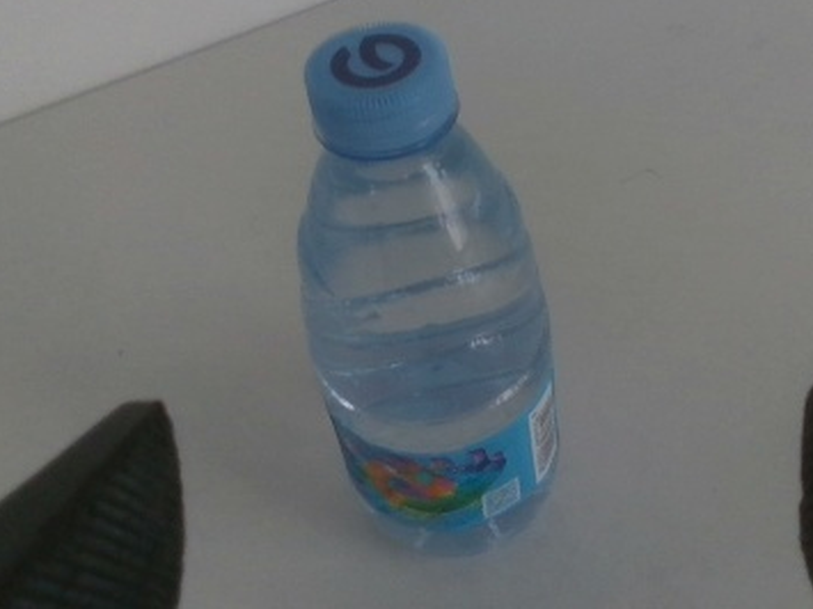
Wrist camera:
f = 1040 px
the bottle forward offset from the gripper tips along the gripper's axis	12.6 cm
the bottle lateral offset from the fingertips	1.2 cm left
